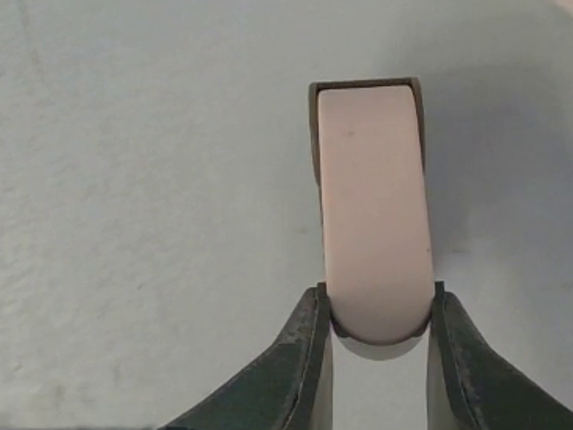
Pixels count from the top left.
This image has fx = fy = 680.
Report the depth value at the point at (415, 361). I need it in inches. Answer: 7.8 in
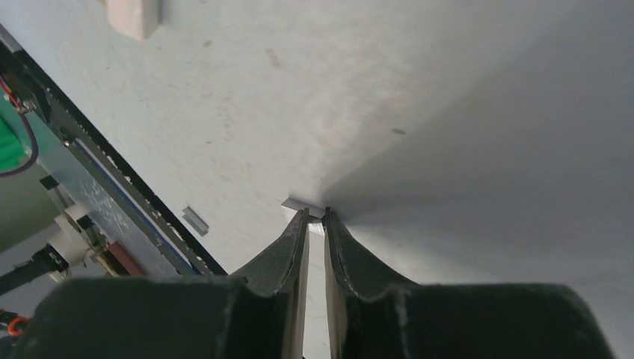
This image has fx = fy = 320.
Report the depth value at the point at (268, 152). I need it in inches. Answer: 6.0 in
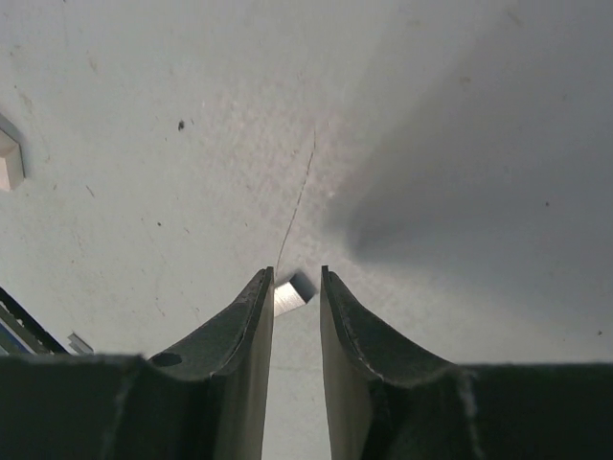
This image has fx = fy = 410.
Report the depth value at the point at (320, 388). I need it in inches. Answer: 8.2 in
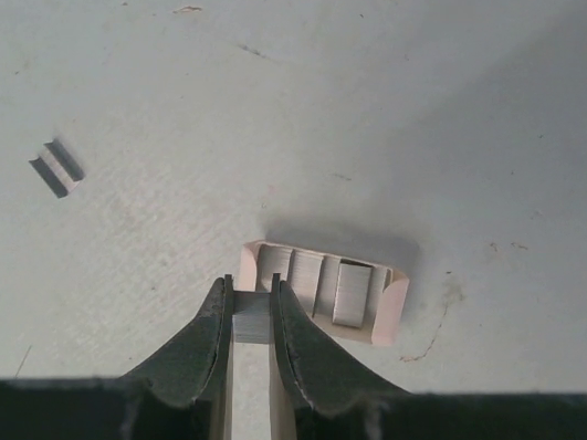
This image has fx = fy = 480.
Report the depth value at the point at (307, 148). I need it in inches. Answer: 7.5 in
